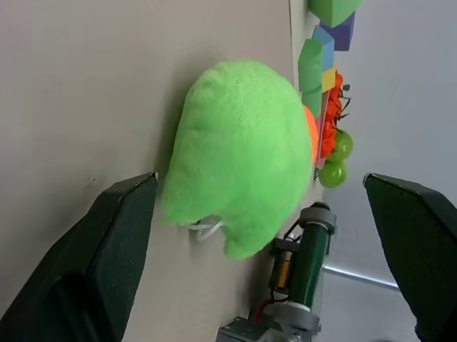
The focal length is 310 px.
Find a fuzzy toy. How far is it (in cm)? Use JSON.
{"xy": [241, 166], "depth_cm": 12.9}
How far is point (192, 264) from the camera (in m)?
0.186
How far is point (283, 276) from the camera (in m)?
0.315
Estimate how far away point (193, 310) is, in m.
0.197
